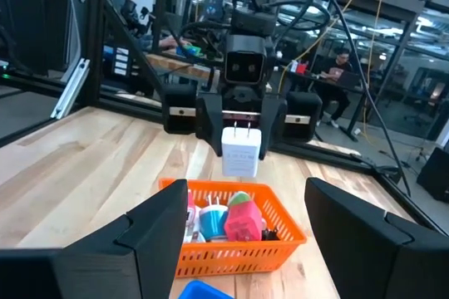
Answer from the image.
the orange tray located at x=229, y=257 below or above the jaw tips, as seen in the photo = below
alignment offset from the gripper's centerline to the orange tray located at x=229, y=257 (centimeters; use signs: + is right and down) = -1, 15
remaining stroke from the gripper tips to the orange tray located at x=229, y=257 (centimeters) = 12
